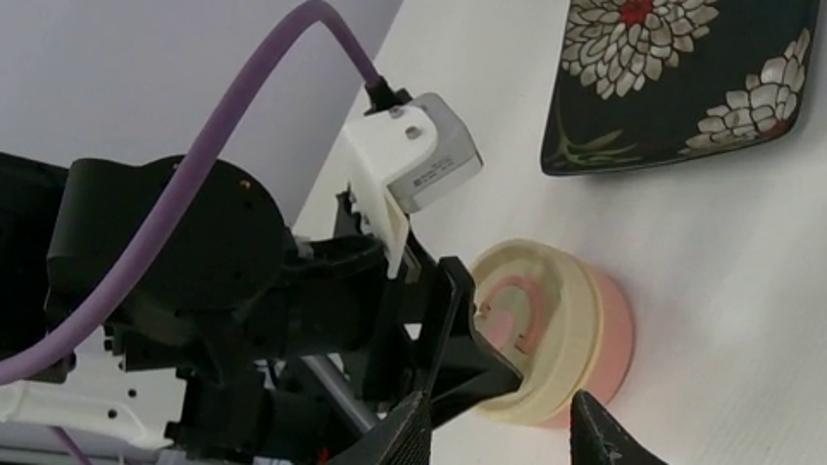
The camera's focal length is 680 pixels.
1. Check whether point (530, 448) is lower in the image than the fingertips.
Yes
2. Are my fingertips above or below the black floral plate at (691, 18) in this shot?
Below
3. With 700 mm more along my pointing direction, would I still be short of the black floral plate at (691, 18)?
No
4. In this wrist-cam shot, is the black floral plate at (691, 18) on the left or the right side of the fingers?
right
